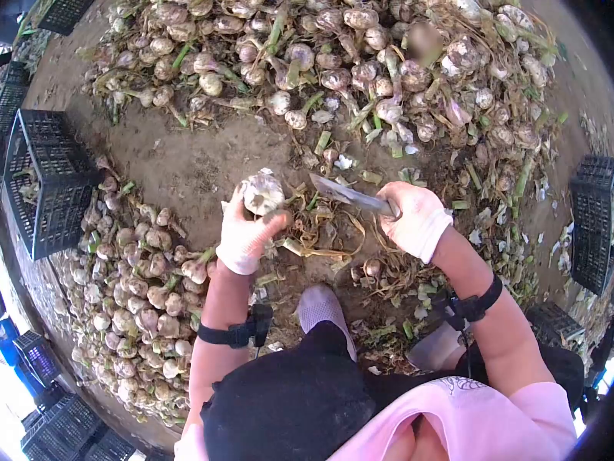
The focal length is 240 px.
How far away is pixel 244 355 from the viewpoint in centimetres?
29.8

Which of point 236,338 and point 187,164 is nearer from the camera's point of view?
point 236,338

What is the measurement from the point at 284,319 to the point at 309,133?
1.345 ft

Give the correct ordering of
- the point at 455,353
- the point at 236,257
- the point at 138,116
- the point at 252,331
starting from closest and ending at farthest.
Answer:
1. the point at 236,257
2. the point at 252,331
3. the point at 455,353
4. the point at 138,116

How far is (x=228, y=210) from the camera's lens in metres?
0.299

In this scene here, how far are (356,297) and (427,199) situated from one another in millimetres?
289

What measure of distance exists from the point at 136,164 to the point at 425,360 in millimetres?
870

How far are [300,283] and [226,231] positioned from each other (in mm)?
243

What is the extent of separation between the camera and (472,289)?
23.6 cm

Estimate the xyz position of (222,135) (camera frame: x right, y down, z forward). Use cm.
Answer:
(-17.2, -19.8, 43.9)

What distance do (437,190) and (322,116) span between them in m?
0.275

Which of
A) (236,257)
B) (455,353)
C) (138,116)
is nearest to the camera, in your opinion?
(236,257)

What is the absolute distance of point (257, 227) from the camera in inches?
10.90

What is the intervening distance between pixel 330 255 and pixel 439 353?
1.133 feet

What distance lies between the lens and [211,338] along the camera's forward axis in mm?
286

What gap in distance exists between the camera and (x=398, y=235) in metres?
0.280

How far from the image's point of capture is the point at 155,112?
43.4cm

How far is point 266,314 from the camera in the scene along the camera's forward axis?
346mm

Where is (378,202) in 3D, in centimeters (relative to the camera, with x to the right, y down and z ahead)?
(9.0, -3.4, 28.5)

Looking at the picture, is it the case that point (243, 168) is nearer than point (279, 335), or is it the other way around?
point (243, 168)

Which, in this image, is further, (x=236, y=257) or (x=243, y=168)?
(x=243, y=168)

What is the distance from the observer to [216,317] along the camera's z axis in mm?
287

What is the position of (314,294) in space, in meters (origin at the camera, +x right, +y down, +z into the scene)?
(0.016, 0.128, 0.464)
